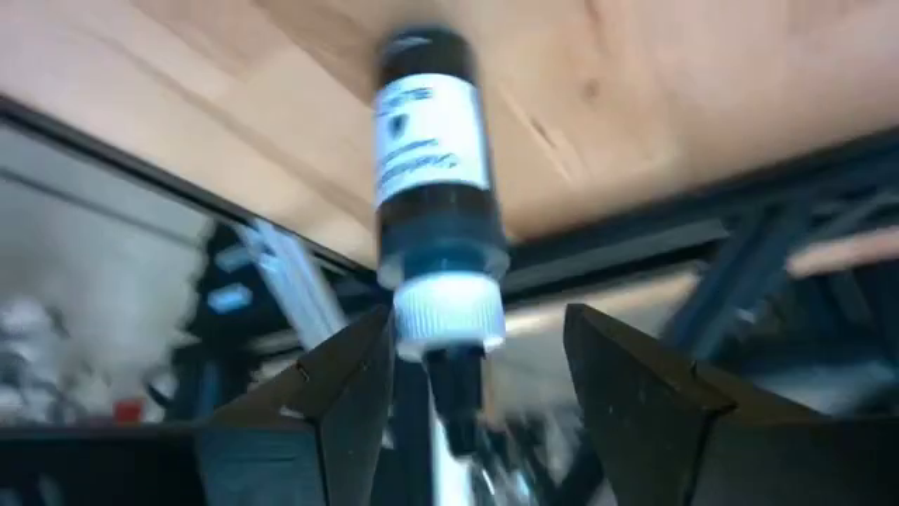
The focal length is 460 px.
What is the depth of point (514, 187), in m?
0.215
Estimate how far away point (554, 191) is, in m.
0.220
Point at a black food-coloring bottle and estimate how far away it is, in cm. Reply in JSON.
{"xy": [444, 257], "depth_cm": 10.8}
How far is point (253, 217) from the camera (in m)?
0.232
